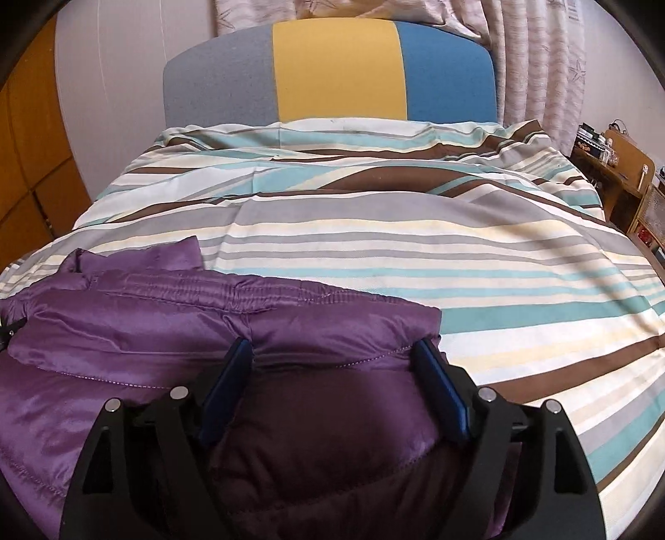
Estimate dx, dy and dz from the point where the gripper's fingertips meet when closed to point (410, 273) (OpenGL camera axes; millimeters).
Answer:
(53, 39, -43)

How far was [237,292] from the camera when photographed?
4.75 inches

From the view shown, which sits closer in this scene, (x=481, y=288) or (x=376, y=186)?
(x=481, y=288)

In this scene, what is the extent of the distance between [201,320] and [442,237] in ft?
0.59

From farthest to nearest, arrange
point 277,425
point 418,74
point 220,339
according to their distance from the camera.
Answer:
point 418,74
point 220,339
point 277,425

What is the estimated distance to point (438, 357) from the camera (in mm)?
95

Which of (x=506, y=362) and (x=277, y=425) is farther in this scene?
(x=506, y=362)

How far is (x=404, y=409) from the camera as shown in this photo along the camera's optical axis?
0.297ft

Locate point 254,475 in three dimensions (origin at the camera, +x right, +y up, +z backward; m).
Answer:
(-0.029, -0.074, -0.071)

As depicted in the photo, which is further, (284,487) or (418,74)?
(418,74)

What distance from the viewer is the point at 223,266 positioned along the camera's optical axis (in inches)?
7.22

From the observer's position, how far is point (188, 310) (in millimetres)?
108

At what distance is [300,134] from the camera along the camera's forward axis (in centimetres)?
59.7

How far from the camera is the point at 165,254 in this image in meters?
0.15

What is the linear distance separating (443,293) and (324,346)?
93 mm

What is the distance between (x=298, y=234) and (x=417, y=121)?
69.5 centimetres

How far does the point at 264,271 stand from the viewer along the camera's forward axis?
0.18 meters

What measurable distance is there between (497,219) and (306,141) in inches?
21.63

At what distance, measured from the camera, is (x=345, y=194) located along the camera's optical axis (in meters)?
0.25

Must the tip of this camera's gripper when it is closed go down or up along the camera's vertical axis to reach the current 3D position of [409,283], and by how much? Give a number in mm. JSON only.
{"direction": "up", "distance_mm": 32}

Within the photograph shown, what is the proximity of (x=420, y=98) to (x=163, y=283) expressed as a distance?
0.83 m

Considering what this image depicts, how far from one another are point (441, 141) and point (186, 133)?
73.7 cm

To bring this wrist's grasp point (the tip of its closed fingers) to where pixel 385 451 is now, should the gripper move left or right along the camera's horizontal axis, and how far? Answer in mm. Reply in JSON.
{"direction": "right", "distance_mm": 19}

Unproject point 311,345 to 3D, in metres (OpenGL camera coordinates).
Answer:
(-0.009, -0.030, -0.110)

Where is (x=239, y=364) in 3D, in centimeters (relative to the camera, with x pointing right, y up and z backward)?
(-3.8, -3.6, -9.6)

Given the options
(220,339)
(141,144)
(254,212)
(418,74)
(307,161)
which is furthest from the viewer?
(141,144)

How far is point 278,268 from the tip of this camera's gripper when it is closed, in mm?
78
